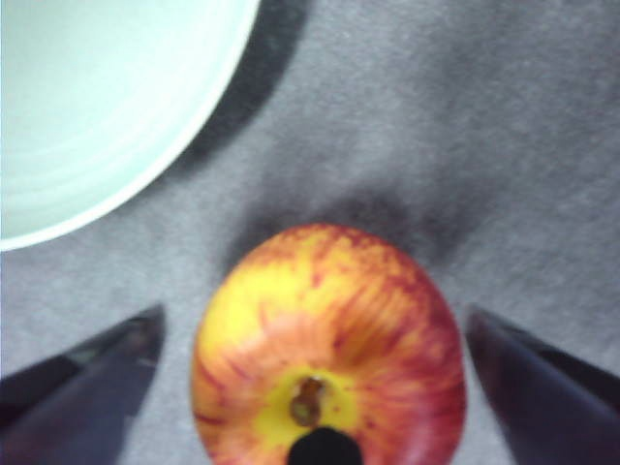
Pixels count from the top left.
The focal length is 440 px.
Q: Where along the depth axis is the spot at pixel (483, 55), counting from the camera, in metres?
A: 0.144
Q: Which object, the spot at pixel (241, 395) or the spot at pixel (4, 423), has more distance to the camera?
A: spot at pixel (241, 395)
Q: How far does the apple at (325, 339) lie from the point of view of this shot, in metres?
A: 0.090
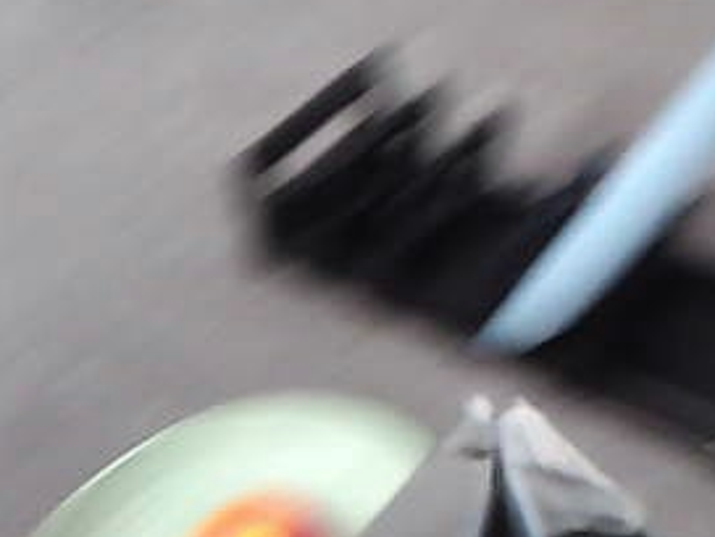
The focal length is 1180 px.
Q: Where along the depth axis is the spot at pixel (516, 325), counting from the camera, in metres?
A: 0.541
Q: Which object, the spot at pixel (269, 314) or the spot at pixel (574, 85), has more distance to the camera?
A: spot at pixel (574, 85)
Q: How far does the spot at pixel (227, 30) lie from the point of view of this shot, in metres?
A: 0.892
